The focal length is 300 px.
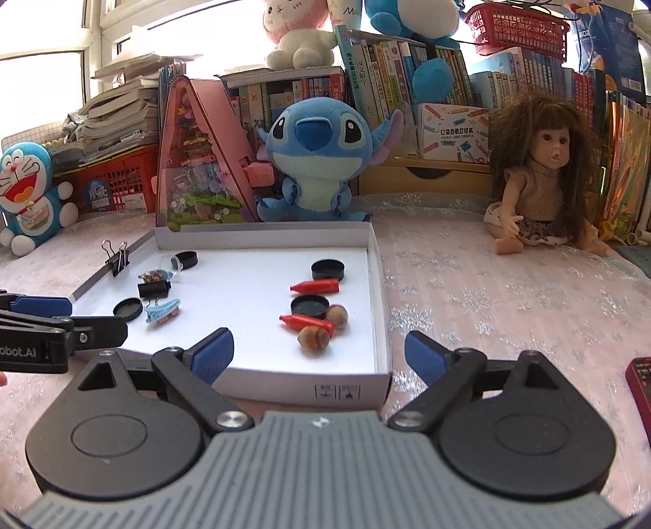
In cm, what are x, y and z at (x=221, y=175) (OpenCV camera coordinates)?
(-14.4, -11.9, 41.0)

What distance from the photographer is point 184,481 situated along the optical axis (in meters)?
0.037

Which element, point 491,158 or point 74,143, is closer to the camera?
point 491,158

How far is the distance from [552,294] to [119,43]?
1178 millimetres

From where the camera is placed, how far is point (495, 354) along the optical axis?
0.204m

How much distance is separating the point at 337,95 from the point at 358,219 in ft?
0.710

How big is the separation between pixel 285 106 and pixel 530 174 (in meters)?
0.428

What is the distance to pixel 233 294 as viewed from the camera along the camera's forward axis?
293 mm

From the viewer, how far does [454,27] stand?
0.428 meters

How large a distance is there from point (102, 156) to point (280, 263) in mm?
480

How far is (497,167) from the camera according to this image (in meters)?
0.392

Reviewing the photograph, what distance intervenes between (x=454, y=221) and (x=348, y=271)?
8.83 inches

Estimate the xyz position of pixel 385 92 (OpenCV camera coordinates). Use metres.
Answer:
(0.116, -0.300, 0.481)

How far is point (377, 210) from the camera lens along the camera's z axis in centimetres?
46.9

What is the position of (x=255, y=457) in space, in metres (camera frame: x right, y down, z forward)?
(-0.012, 0.036, 0.045)

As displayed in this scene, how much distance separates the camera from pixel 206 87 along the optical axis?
381 mm

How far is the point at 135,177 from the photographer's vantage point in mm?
521

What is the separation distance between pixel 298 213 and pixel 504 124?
0.323 m

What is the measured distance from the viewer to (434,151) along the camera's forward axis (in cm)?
46.0

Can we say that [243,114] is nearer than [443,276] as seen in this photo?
No

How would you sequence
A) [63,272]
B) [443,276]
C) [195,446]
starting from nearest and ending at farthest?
[195,446] → [443,276] → [63,272]

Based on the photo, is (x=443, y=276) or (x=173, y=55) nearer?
(x=443, y=276)

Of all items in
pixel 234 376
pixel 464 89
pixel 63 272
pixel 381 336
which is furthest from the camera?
pixel 464 89
